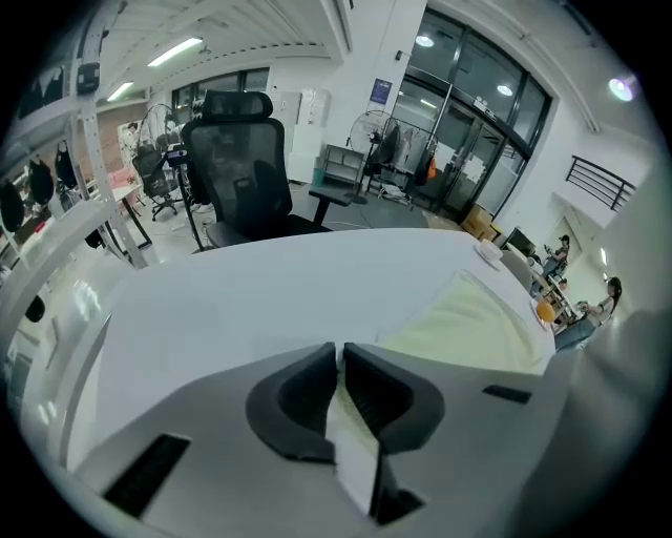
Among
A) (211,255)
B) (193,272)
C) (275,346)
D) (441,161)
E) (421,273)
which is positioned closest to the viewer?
(275,346)

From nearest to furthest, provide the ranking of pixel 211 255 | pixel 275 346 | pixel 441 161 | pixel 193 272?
pixel 275 346
pixel 193 272
pixel 211 255
pixel 441 161

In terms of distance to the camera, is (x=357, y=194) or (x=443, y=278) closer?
(x=443, y=278)

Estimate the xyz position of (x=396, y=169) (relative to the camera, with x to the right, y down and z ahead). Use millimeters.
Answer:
(1157, -1893, 2640)

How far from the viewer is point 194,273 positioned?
7.44 inches

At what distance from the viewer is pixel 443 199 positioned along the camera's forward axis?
2951 mm

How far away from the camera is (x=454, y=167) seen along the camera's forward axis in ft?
8.12

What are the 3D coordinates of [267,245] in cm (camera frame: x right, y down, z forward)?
(-12.1, -4.0, 26.3)

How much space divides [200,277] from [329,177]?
10.158 feet

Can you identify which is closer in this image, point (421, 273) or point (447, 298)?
point (447, 298)

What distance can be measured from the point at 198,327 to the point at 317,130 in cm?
296.3

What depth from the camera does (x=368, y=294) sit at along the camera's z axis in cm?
23.7

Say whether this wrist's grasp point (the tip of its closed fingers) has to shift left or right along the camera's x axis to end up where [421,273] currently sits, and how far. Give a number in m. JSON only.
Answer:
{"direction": "right", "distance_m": 0.169}

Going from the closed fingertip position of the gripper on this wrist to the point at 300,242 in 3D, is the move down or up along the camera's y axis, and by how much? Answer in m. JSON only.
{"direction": "up", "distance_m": 0.102}

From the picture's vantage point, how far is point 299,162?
2370 mm

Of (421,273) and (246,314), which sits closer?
(246,314)

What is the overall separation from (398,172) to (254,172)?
9.998 feet

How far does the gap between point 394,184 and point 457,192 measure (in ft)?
4.86

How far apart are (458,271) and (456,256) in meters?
0.08

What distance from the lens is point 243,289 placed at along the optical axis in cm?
19.5

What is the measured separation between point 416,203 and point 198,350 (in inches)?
152.29

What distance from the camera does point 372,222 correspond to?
2.08m

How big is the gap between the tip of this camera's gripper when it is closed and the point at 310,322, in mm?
88

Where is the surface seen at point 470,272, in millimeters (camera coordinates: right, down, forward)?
(375, 13, 361)

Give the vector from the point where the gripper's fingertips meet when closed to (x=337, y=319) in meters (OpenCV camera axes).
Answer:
(-0.006, 0.013, 0.087)

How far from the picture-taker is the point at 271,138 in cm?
63.3

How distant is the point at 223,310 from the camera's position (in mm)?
168
